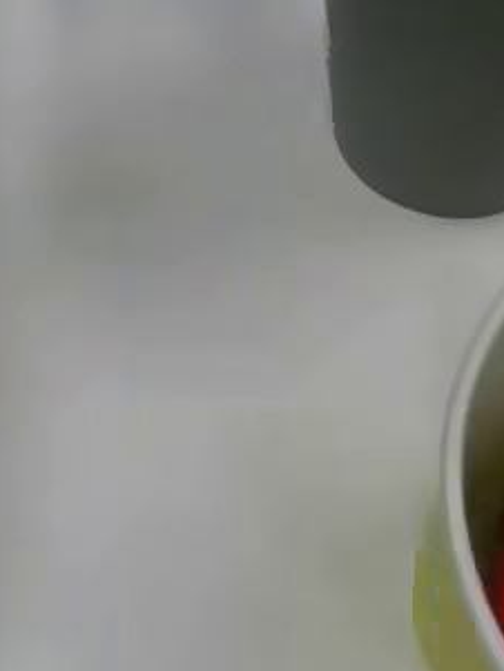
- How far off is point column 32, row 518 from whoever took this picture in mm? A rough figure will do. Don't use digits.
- Four hundred eighty-six millimetres.
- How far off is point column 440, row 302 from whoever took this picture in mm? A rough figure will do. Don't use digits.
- Five hundred forty-eight millimetres.
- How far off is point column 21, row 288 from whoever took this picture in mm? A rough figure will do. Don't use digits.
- Five hundred fifty-three millimetres.
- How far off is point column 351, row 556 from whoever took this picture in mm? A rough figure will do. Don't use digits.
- Four hundred seventy-nine millimetres.
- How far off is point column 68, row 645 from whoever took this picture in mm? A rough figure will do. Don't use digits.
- Four hundred fifty-five millimetres.
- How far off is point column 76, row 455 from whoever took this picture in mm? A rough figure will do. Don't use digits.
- Five hundred four millimetres.
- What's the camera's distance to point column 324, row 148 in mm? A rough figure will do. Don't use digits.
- Six hundred two millimetres.
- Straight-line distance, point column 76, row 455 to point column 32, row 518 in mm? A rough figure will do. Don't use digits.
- Forty-four millimetres.
